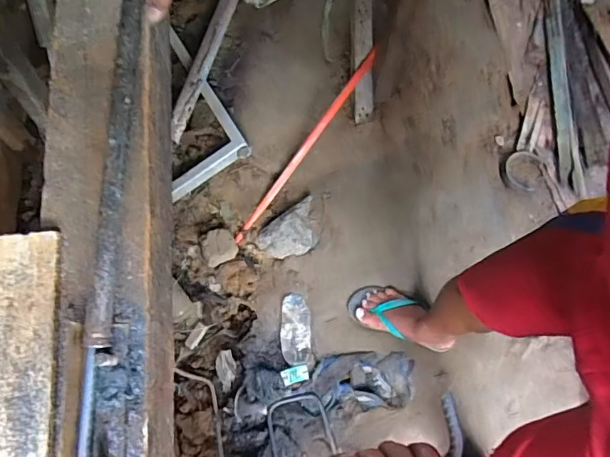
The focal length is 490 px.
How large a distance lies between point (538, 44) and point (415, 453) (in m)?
1.444

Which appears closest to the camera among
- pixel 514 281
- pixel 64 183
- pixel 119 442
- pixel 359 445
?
pixel 119 442

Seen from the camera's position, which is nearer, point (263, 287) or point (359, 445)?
point (359, 445)

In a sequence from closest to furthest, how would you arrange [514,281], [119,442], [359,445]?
1. [119,442]
2. [514,281]
3. [359,445]

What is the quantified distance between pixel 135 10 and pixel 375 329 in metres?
0.959

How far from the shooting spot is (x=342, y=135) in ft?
4.504

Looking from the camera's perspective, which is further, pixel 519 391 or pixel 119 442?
pixel 519 391

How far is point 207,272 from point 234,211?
18.7 centimetres

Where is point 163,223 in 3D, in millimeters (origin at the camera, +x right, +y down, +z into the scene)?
(-151, -6, 514)

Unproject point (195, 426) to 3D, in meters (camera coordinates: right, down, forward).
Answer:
(-0.277, 0.501, 1.220)

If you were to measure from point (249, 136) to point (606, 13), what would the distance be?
3.616 feet

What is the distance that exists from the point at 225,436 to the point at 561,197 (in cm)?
110.7

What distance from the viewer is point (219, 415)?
3.991 ft

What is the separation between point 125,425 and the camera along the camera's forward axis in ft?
1.309

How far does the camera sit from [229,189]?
1.360m

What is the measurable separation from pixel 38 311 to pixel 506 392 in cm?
111.7

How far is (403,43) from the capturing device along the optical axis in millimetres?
1342

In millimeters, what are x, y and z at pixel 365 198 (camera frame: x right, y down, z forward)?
(165, -82, 1325)

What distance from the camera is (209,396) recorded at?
123.4cm

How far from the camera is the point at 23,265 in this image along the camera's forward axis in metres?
0.435

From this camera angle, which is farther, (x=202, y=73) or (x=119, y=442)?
(x=202, y=73)

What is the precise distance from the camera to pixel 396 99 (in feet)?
4.532

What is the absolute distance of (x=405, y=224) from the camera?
1323 millimetres
